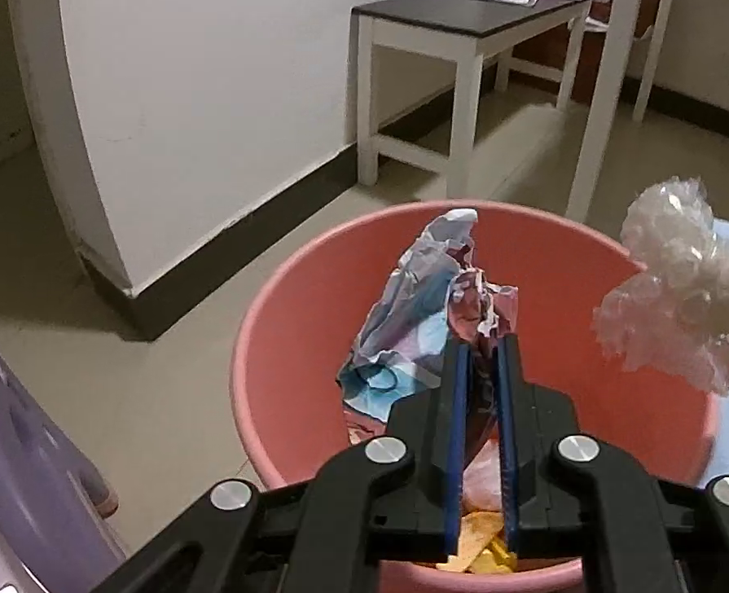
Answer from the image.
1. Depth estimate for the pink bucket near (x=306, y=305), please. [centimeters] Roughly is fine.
27 cm
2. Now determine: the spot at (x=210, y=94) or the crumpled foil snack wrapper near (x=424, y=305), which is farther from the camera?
The spot at (x=210, y=94)
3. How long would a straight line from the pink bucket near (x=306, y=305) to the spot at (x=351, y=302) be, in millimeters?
36 mm
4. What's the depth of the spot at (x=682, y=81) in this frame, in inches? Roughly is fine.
58 in
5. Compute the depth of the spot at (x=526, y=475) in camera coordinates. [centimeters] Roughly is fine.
8 cm
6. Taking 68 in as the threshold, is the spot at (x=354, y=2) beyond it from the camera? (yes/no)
No
